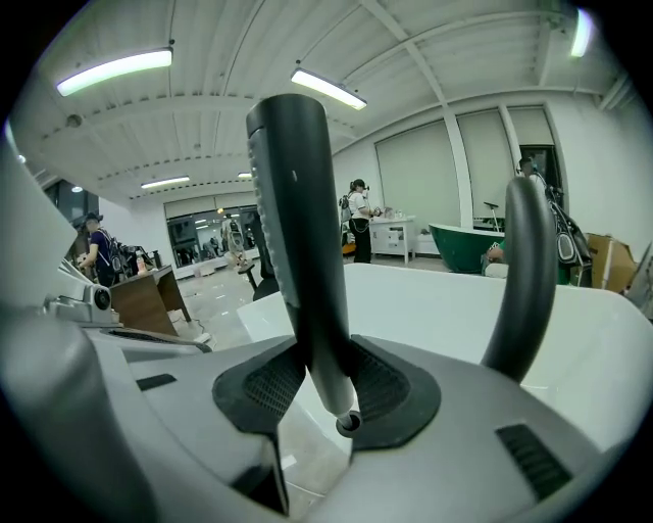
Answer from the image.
Say the depth of pixel (406, 133). Give it in cm. Answer: 237 centimeters.
Pixel (369, 271) is how far from the camera? Give it in cm. Answer: 87 centimeters.
What's the camera depth reading for pixel (320, 313)? Give it in cm. Answer: 7 centimeters.
Length of the straight line joining pixel (409, 171) and pixel (375, 140)? Give it in cm. Answer: 107 centimeters.
Which is nearest the camera out of pixel (409, 171) and pixel (446, 183)? Answer: Pixel (446, 183).
